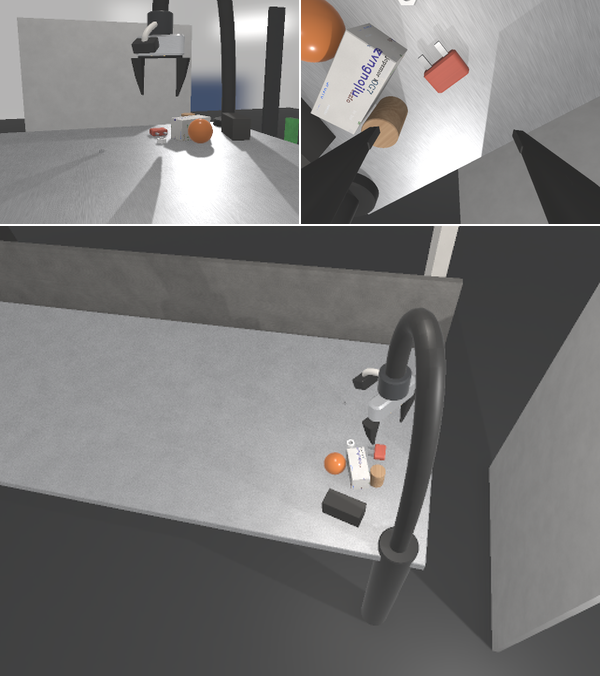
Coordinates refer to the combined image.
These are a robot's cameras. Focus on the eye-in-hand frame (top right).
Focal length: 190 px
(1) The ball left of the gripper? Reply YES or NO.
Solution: YES
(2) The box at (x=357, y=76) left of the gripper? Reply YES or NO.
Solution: YES
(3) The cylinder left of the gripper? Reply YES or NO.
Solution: YES
